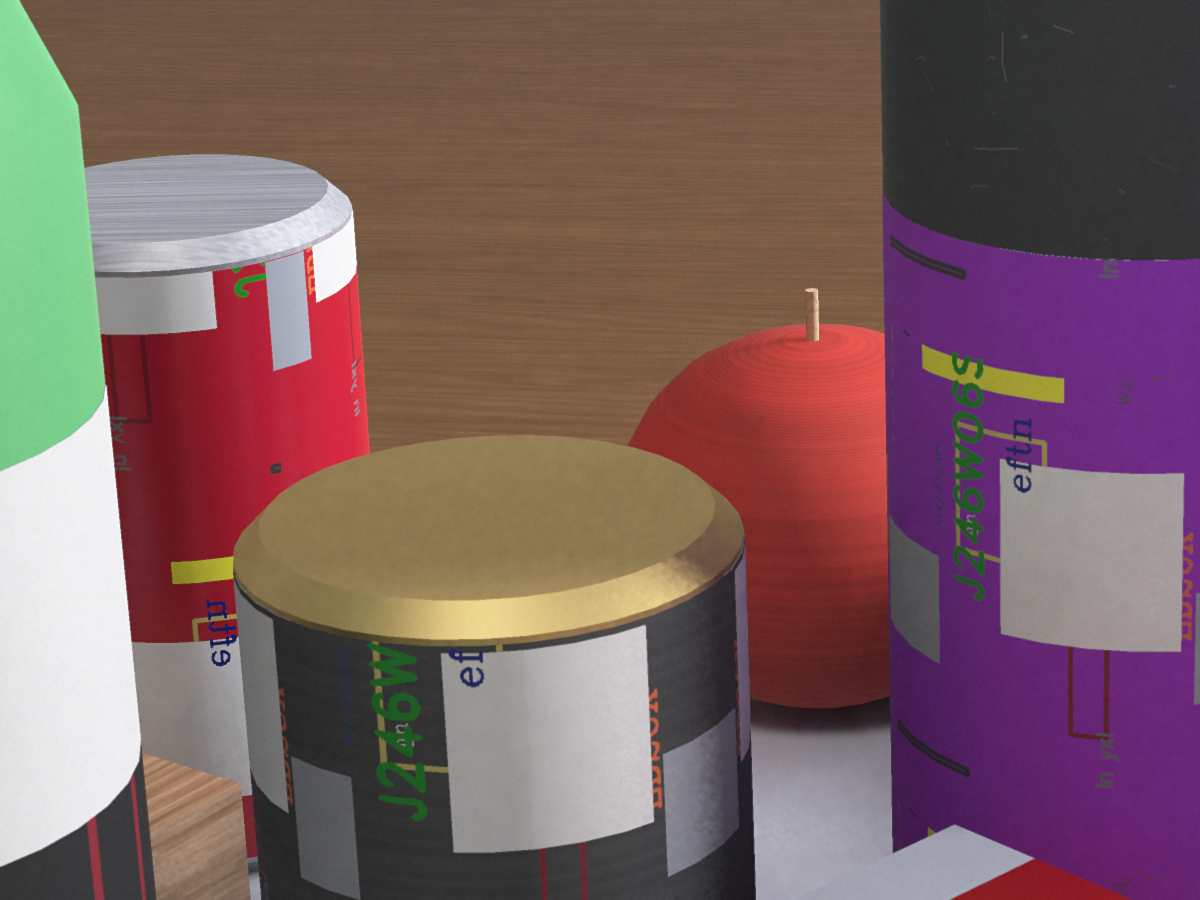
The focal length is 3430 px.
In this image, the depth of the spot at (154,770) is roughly 60.0 cm.
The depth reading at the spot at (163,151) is 357.1 cm.
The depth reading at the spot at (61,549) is 41.4 cm.
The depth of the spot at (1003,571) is 48.6 cm.
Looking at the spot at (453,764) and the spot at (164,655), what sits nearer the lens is the spot at (453,764).
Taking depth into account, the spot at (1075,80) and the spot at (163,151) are 316.9 cm apart.
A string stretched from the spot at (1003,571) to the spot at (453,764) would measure 8.3 cm.
